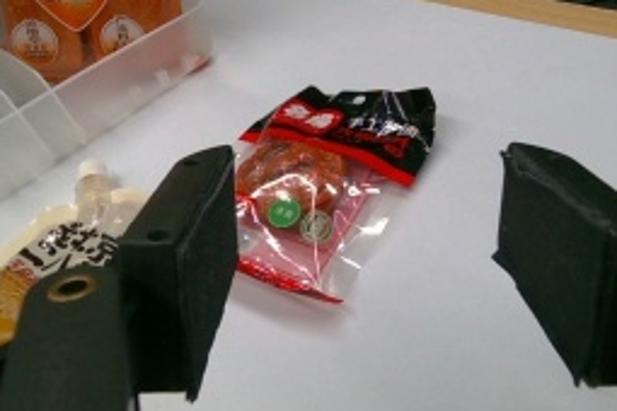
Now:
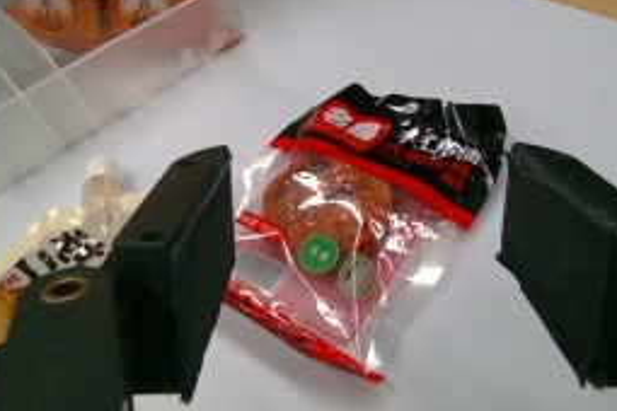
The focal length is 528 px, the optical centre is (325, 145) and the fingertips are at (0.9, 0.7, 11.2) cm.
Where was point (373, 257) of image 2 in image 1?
[330, 212]
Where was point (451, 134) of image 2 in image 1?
[392, 115]
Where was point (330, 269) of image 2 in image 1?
[293, 223]
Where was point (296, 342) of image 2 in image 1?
[266, 280]
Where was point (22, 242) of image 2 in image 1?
[23, 235]
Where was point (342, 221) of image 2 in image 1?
[302, 186]
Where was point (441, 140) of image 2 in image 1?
[384, 121]
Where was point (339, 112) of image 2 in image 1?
[298, 108]
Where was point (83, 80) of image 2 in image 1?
[71, 100]
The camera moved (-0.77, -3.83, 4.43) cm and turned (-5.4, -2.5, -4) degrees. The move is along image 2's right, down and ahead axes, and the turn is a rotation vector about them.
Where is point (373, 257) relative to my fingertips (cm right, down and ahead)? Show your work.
Same point in image 1: (330, 212)
Lens distortion: small
With the camera's turn undone = (330, 212) rotated by (5.4, 2.5, 4) degrees = (350, 163)
Disparity in y = 163 - 257 = -94 px
Pixels from centre = 163 - 145 = 18 px
Depth = (focal length * move down - pixels from centre * move ahead) / disparity = (528 * (-3.83) - 18 * 4.43) / (-94) = (-2022.24 - 79.74) / (-94) = -2101.98 / (-94) = 22.4 cm
Right of the camera = (x - centre x) * depth / focal length = (373 - 325) * 22.4 / 528 = 2.0 cm
Down from the camera = (y - centre y) * depth / focal length = (257 - 145) * 22.4 / 528 = 4.8 cm
From the fingertips = (right, down, depth) - fingertips = (2.0, 4.8, 22.4) - (0.9, 0.7, 11.2) = (1.1, 4.1, 11.2) cm
Between the fingers? no
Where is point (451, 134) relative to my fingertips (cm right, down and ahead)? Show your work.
Same point in image 1: (392, 115)
Lens distortion: small
With the camera's turn undone = (392, 115) rotated by (5.4, 2.5, 4) degrees = (420, 70)
Disparity in y = 70 - 134 = -64 px
Pixels from centre = 70 - 145 = -75 px
Depth = (focal length * move down - pixels from centre * move ahead) / disparity = (528 * (-3.83) - (-75) * 4.43) / (-64) = (-2022.24 - (-332.25)) / (-64) = -1689.99 / (-64) = 26.4 cm
Right of the camera = (x - centre x) * depth / focal length = (451 - 325) * 26.4 / 528 = 6.3 cm
Down from the camera = (y - centre y) * depth / focal length = (134 - 145) * 26.4 / 528 = -0.5 cm
From the fingertips = (right, down, depth) - fingertips = (6.3, -0.5, 26.4) - (0.9, 0.7, 11.2) = (5.4, -1.2, 15.2) cm
Between the fingers? no
